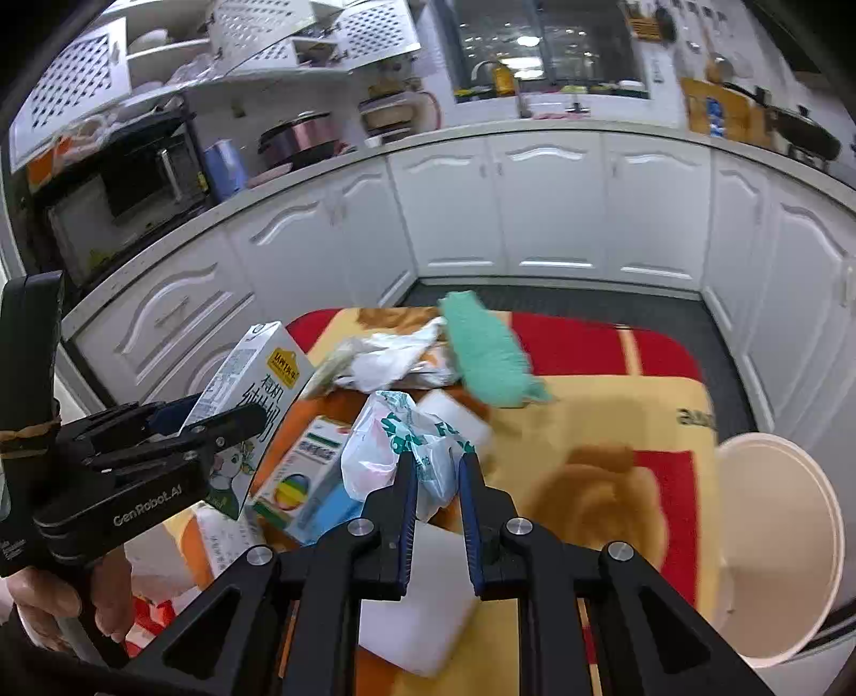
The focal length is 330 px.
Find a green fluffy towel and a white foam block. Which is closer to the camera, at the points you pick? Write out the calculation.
Green fluffy towel: at (495, 365), depth ≈ 25.3 cm
White foam block: at (414, 632), depth ≈ 13.5 cm
Depths: 13.5 < 25.3
Answer: white foam block
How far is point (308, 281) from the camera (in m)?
0.955
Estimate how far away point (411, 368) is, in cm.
26.9
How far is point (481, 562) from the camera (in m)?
0.068
